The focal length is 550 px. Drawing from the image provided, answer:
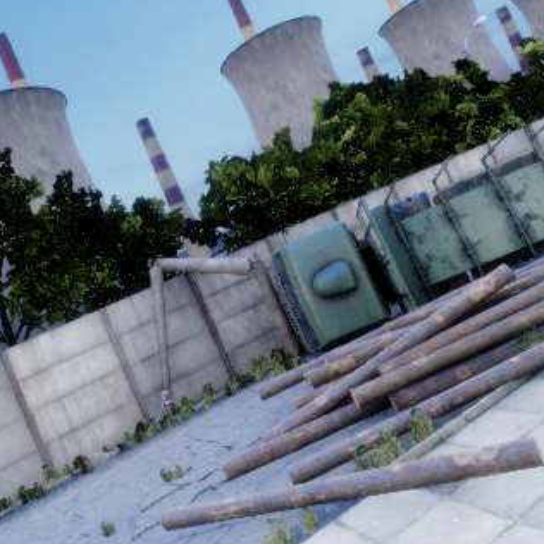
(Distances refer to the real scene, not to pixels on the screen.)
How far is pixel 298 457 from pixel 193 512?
207cm

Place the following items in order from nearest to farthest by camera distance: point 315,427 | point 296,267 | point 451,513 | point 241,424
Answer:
point 451,513 < point 315,427 < point 241,424 < point 296,267

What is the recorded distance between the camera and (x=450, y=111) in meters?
25.8

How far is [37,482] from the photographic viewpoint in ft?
44.4

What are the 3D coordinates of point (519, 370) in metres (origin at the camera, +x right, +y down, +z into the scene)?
(3.67, 1.46, 8.91)

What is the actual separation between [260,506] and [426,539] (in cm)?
259

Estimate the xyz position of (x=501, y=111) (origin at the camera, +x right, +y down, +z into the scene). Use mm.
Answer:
(10748, -7727, 26908)

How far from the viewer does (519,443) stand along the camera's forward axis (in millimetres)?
6758

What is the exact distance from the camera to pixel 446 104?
2582 cm

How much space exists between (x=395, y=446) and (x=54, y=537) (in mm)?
6985

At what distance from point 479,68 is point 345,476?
2436cm

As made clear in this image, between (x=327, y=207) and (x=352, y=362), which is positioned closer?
(x=352, y=362)

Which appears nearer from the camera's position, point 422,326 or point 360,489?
point 360,489

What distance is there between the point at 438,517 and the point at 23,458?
1190cm

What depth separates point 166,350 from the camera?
52.9 ft

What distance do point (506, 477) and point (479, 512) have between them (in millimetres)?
664

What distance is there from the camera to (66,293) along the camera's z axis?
1740 centimetres

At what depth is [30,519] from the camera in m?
12.4

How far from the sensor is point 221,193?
20644 mm

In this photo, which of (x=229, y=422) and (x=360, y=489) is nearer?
(x=360, y=489)

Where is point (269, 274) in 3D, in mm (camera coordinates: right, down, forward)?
(-173, 38, 18212)

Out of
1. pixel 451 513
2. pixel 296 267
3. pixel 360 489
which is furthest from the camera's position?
pixel 296 267

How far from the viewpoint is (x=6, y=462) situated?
14.4 metres
